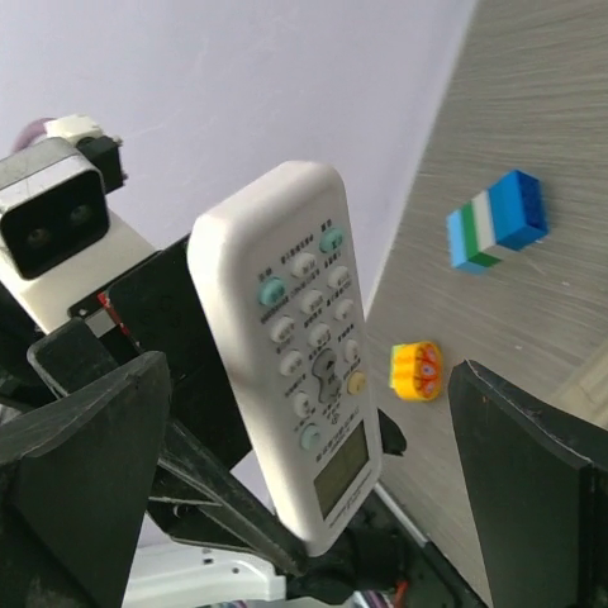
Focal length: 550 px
What is the remaining forward travel for the fingers to reach the remote control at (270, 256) in millimeters? Just the number.

12

What's the horizontal offset of the remote control from the tool tip in this view in millimeters? Just the number. Positive means right.

-9

